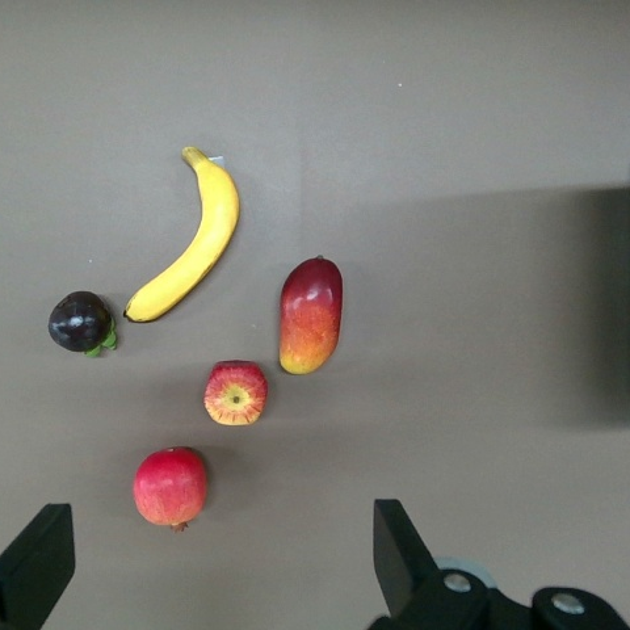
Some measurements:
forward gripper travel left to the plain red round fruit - 13.3 in
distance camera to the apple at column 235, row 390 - 19.8 in
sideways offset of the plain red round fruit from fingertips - Left by 3.1 in
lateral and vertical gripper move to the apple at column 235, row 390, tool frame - Left by 0.5 in and down by 1.4 in
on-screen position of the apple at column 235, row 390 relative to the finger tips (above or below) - Above
